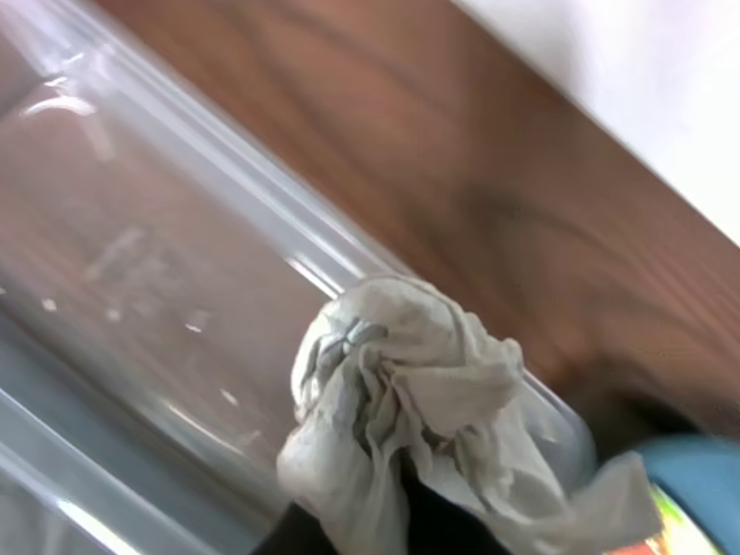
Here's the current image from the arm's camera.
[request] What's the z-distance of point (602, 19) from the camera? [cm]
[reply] 27 centimeters.
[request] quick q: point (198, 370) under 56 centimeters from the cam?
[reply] Yes.
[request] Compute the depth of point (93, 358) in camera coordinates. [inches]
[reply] 10 inches.
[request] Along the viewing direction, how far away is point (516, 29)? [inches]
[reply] 12 inches.
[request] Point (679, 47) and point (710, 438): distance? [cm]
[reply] 23 centimeters.
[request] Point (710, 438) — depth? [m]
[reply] 0.31 meters.
